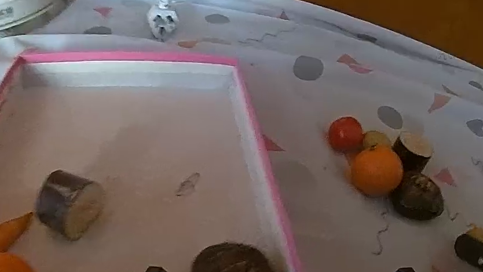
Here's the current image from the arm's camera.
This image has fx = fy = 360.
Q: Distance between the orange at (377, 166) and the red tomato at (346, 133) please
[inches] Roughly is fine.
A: 2 in
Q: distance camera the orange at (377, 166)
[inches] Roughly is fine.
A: 10 in
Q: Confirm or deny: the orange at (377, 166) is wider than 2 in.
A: Nope
